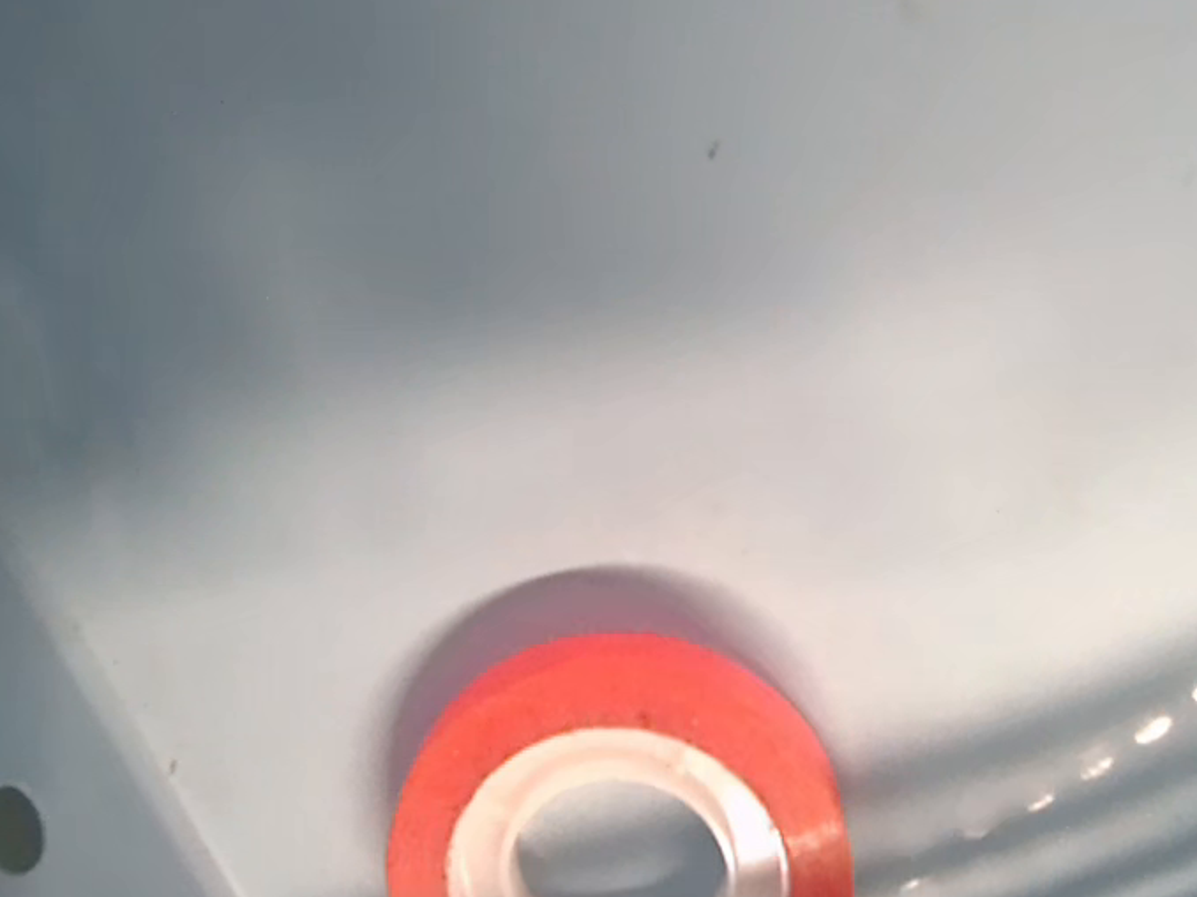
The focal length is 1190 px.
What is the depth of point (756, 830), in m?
0.138
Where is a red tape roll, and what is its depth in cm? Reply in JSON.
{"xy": [625, 680], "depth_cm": 13.1}
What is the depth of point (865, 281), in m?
0.119
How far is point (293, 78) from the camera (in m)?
0.111
